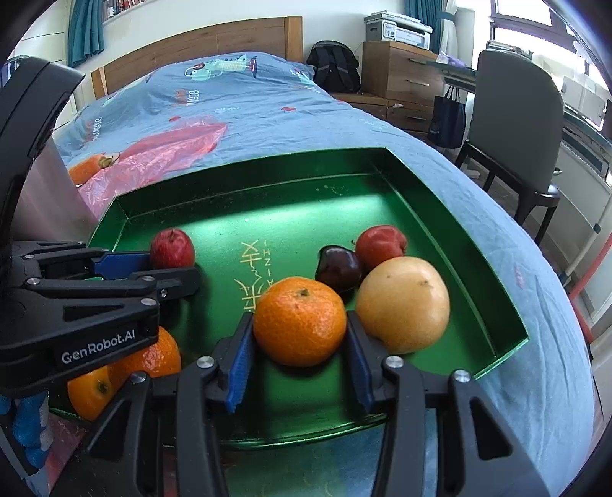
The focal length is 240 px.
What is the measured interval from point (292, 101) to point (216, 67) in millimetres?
643

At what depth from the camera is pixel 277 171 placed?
0.220 m

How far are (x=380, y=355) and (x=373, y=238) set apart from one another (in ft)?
0.262

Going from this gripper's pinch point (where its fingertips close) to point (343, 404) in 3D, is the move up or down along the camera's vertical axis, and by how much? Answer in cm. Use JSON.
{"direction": "down", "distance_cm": 3.6}

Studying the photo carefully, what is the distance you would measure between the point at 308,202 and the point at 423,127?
1.640m

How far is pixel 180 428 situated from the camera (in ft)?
0.135

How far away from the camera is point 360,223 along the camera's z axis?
0.185m

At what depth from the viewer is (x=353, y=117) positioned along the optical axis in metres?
0.464

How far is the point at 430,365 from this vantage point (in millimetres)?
105

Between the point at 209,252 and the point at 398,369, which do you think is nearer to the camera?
the point at 398,369

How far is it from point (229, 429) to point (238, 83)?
47.73 inches

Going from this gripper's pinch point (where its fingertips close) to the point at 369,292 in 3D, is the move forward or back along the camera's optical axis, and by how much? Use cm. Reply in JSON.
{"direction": "back", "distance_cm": 2.0}

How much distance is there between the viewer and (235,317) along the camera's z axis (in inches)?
5.26

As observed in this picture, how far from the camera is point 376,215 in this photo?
0.190m

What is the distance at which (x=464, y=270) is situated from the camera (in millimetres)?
135

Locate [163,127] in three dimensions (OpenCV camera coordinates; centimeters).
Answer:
(-37.6, -35.9, 50.5)

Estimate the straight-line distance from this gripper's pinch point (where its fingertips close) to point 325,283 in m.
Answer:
0.026

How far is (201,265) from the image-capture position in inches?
6.39

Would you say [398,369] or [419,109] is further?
[419,109]

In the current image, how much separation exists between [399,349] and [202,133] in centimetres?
45.9

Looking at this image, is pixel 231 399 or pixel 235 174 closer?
pixel 231 399

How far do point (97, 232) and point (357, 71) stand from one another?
168.3 centimetres

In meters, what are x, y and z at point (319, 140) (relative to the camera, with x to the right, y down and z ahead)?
(0.030, -0.173, 0.319)

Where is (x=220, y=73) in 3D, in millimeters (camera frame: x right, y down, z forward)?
(-377, -880, 833)

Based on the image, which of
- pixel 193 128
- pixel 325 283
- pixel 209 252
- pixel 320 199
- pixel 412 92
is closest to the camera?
pixel 325 283

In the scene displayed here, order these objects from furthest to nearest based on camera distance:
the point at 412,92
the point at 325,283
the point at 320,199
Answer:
1. the point at 412,92
2. the point at 320,199
3. the point at 325,283

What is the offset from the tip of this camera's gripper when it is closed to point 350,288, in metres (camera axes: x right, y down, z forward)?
(0.029, -0.018, 0.006)
